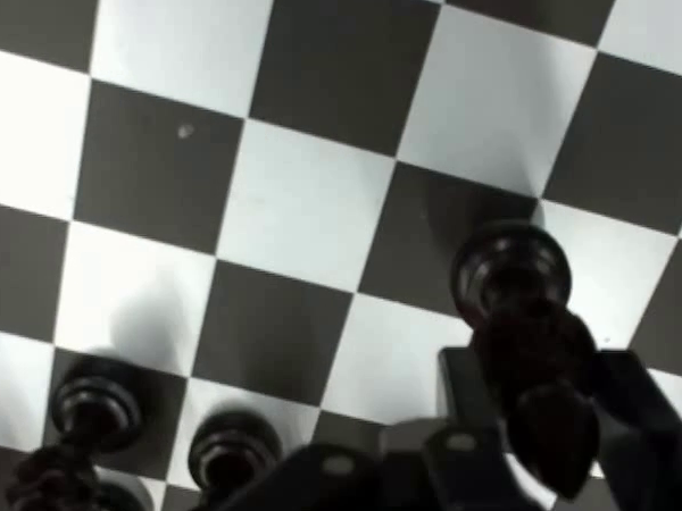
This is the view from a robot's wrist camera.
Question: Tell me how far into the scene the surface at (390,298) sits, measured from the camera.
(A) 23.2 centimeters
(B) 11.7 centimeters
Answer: (A) 23.2 centimeters

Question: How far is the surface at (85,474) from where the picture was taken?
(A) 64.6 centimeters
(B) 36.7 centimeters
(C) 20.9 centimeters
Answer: (C) 20.9 centimeters

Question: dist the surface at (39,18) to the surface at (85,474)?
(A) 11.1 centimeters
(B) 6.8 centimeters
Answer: (A) 11.1 centimeters

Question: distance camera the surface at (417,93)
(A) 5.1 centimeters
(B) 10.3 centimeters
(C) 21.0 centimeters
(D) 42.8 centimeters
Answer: (C) 21.0 centimeters

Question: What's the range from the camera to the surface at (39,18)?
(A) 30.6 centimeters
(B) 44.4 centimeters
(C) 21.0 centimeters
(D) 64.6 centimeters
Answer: (C) 21.0 centimeters

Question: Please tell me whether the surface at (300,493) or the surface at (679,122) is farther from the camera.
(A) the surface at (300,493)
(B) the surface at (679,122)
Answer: (B) the surface at (679,122)

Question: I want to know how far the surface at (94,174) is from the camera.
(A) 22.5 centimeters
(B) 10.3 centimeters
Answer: (A) 22.5 centimeters

